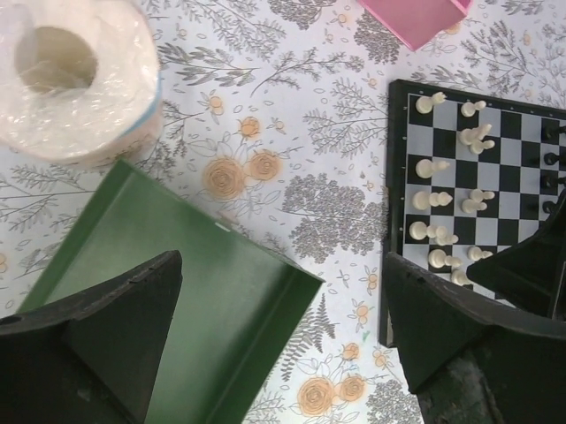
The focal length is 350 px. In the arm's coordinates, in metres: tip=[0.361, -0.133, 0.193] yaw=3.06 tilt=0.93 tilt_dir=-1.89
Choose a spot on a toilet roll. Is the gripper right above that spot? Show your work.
Toilet roll: at (81, 87)
Going straight down, the gripper lands at: (223, 241)
Gap right in the image ≈ -0.096 m
Gap up in the image ≈ 0.090 m
Image right, in the arm's axes = (cos(yaw), sin(yaw)) = (cos(3.06), sin(3.06)) = (-0.997, 0.082)
Image up, in the arm's axes = (-sin(yaw), cos(yaw)) = (-0.082, -0.997)
Move = gap right · image right + gap up · image up = -0.096 · (-0.997, 0.082) + 0.090 · (-0.082, -0.997) = (0.088, -0.098) m
New position = tip + move = (0.361, -0.133) + (0.088, -0.098) = (0.449, -0.231) m
Distance to move = √(0.088² + (-0.098)²) = 0.132 m
Lined up (within 0.02 m)? 0.132 ≥ 0.02, so no
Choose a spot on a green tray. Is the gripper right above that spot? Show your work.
Green tray: at (244, 299)
Going straight down, the gripper lands at: (223, 241)
Gap right in the image ≈ 0.021 m
Gap up in the image ≈ -0.057 m
Image right, in the arm's axes = (cos(yaw), sin(yaw)) = (cos(3.06), sin(3.06)) = (-0.997, 0.082)
Image up, in the arm's axes = (-sin(yaw), cos(yaw)) = (-0.082, -0.997)
Move = gap right · image right + gap up · image up = 0.021 · (-0.997, 0.082) + (-0.057) · (-0.082, -0.997) = (-0.016, 0.059) m
New position = tip + move = (0.361, -0.133) + (-0.016, 0.059) = (0.345, -0.074) m
Distance to move = √((-0.016)² + 0.059²) = 0.061 m
Lined up (within 0.02 m)? 0.061 ≥ 0.02, so no
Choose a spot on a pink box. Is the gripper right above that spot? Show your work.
Pink box: at (416, 21)
Going straight down, the gripper lands at: (223, 241)
Gap right in the image ≈ 0.185 m
Gap up in the image ≈ 0.224 m
Image right, in the arm's axes = (cos(yaw), sin(yaw)) = (cos(3.06), sin(3.06)) = (-0.997, 0.082)
Image up, in the arm's axes = (-sin(yaw), cos(yaw)) = (-0.082, -0.997)
Move = gap right · image right + gap up · image up = 0.185 · (-0.997, 0.082) + 0.224 · (-0.082, -0.997) = (-0.203, -0.208) m
New position = tip + move = (0.361, -0.133) + (-0.203, -0.208) = (0.158, -0.341) m
Distance to move = √((-0.203)² + (-0.208)²) = 0.291 m
Lined up (within 0.02 m)? 0.291 ≥ 0.02, so no
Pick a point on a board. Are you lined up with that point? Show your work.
Board: at (509, 170)
Going straight down, the gripper lands at: (223, 241)
Gap right in the image ≈ 0.330 m
Gap up in the image ≈ 0.083 m
Image right, in the arm's axes = (cos(yaw), sin(yaw)) = (cos(3.06), sin(3.06)) = (-0.997, 0.082)
Image up, in the arm's axes = (-sin(yaw), cos(yaw)) = (-0.082, -0.997)
Move = gap right · image right + gap up · image up = 0.330 · (-0.997, 0.082) + 0.083 · (-0.082, -0.997) = (-0.336, -0.056) m
New position = tip + move = (0.361, -0.133) + (-0.336, -0.056) = (0.025, -0.189) m
Distance to move = √((-0.336)² + (-0.056)²) = 0.341 m
Lined up (within 0.02 m)? 0.341 ≥ 0.02, so no
